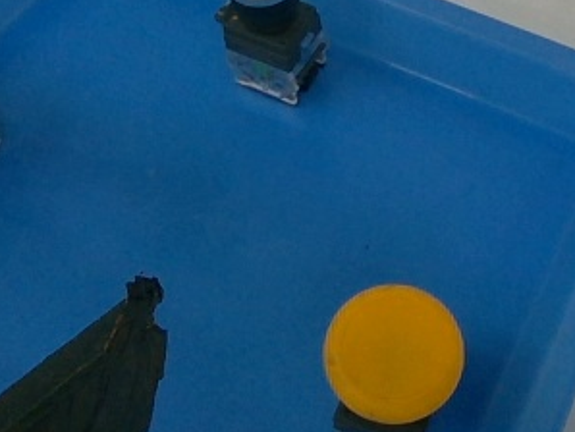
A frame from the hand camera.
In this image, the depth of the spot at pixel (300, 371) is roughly 28 centimeters.
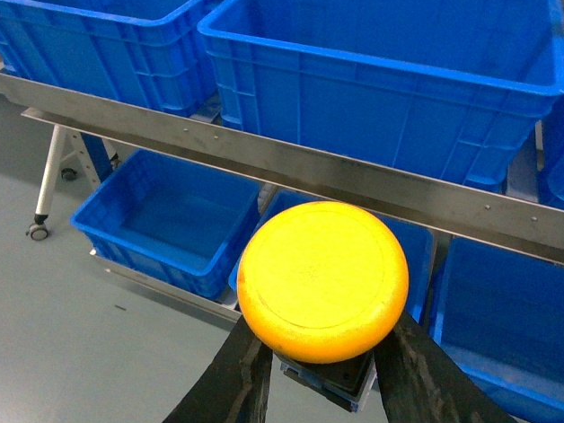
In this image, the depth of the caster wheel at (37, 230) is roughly 134 centimeters.
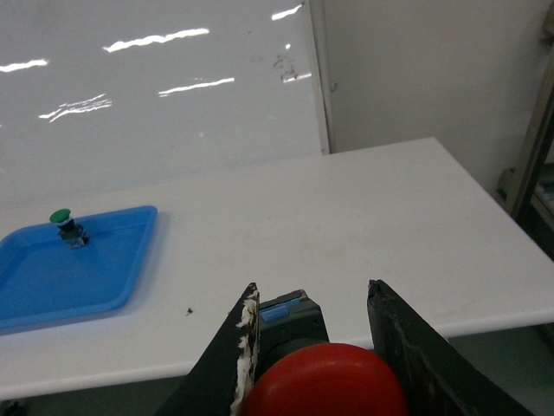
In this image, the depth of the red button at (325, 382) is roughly 7 centimeters.
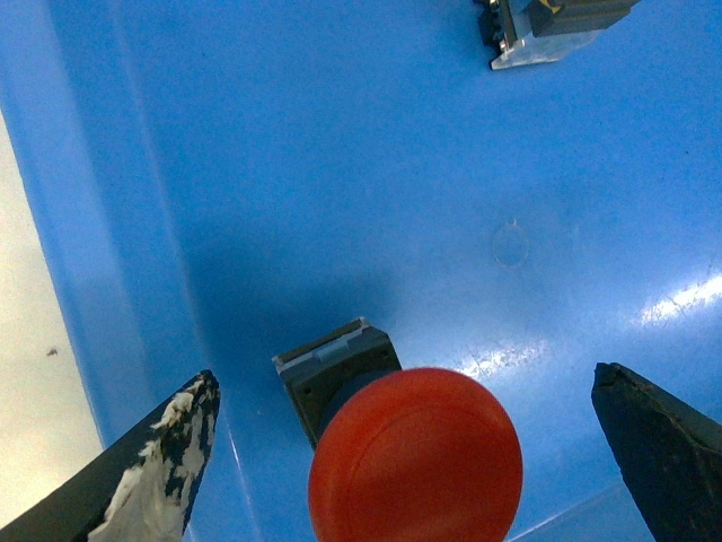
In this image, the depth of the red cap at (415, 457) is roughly 8 centimeters.
